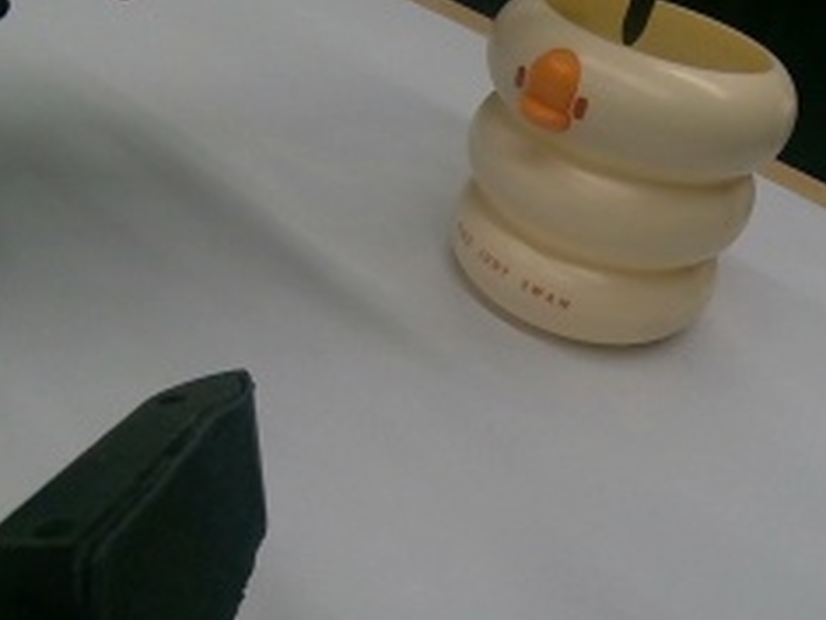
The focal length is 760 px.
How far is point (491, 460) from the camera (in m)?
0.220
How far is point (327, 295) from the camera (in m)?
0.259
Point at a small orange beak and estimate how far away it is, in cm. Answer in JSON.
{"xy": [551, 82], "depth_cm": 21.6}
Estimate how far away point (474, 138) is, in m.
0.261
